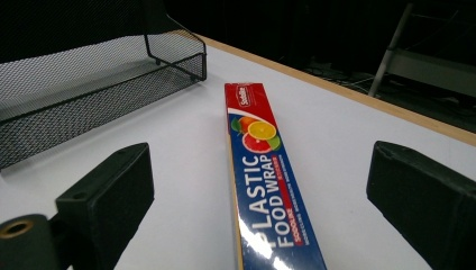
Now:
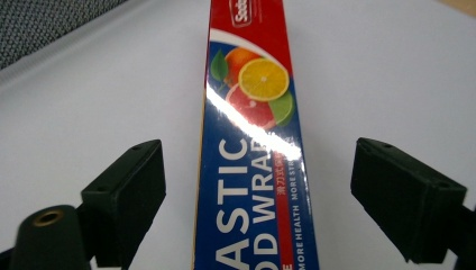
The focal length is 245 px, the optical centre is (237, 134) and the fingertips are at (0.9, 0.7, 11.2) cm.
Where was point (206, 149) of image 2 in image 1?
[235, 160]
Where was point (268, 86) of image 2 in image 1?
[265, 133]
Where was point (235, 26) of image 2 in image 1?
[241, 106]
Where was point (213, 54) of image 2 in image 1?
[231, 119]
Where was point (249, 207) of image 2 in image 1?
[264, 185]
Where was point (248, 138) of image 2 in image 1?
[258, 156]
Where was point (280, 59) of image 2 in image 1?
[269, 121]
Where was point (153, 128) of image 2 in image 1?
[185, 170]
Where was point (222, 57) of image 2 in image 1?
[237, 120]
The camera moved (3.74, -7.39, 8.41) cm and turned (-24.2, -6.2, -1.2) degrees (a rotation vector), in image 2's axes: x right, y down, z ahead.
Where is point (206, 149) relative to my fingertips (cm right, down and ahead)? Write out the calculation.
Same point in image 1: (235, 160)
Lens distortion: small
Corrected for the turn = (235, 160) rotated by (24.2, 6.2, 1.2) degrees = (263, 54)
Disparity in y = 54 - 149 = -95 px
Pixels from centre = 54 - 134 = -80 px
Depth = (focal length · move down - pixels from centre · move ahead) / disparity = (245 · (-7.39) - (-80) · 8.41) / (-95) = (-1810.55 - (-672.8)) / (-95) = -1137.75 / (-95) = 12.0 cm
Right of the camera = (x - centre x) · depth / focal length = (206 - 237) · 12.0 / 245 = -1.5 cm
Down from the camera = (y - centre y) · depth / focal length = (149 - 134) · 12.0 / 245 = 0.7 cm
Offset = (right, down, depth) - fingertips = (-1.5, 0.7, 12.0) - (0.9, 0.7, 11.2) = (-2.4, 0.0, 0.8) cm
Between the fingers? maybe
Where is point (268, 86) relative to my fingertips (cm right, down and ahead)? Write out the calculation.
Same point in image 1: (265, 133)
Lens distortion: small
Corrected for the turn = (265, 133) rotated by (24.2, 6.2, 1.2) degrees = (298, 22)
Disparity in y = 22 - 86 = -64 px
Pixels from centre = 22 - 134 = -112 px
Depth = (focal length · move down - pixels from centre · move ahead) / disparity = (245 · (-7.39) - (-112) · 8.41) / (-64) = (-1810.55 - (-941.92)) / (-64) = -868.63 / (-64) = 13.6 cm
Right of the camera = (x - centre x) · depth / focal length = (268 - 237) · 13.6 / 245 = 1.7 cm
Down from the camera = (y - centre y) · depth / focal length = (86 - 134) · 13.6 / 245 = -2.7 cm
Offset = (right, down, depth) - fingertips = (1.7, -2.7, 13.6) - (0.9, 0.7, 11.2) = (0.8, -3.4, 2.4) cm
Between the fingers? no
